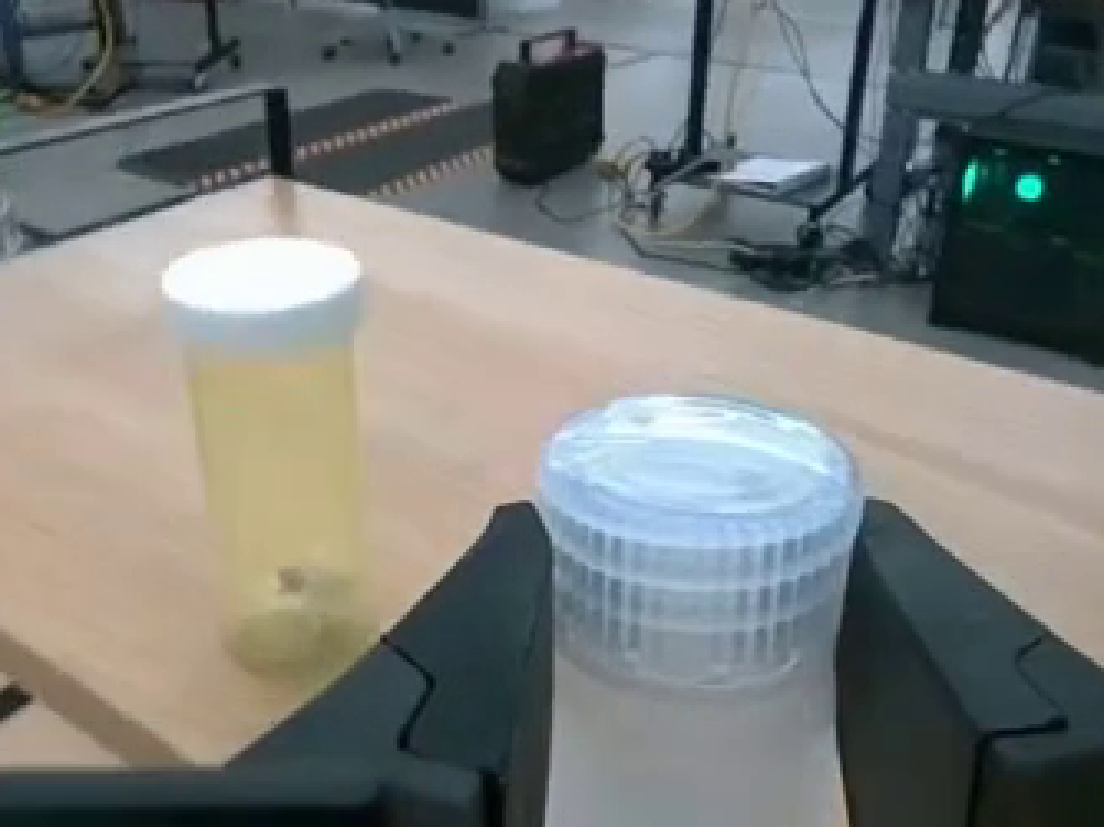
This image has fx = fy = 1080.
Width across the small pale bottle at x=262, y=296, please. (Unit: mm) Reply in plain English. Answer: My estimate is 22 mm.
The small pale bottle at x=262, y=296 or the white bottle at x=695, y=487: which one is farther away from the camera? Reply in plain English. Answer: That's the small pale bottle.
Please compute the straight-line distance between the white bottle at x=695, y=487 and the small pale bottle at x=262, y=296. (Unit: mm) Reply in plain English. Answer: The distance is about 71 mm.
What's the real length of the small pale bottle at x=262, y=296, longest dimension in mm? Reply in plain English. Answer: That's around 66 mm.
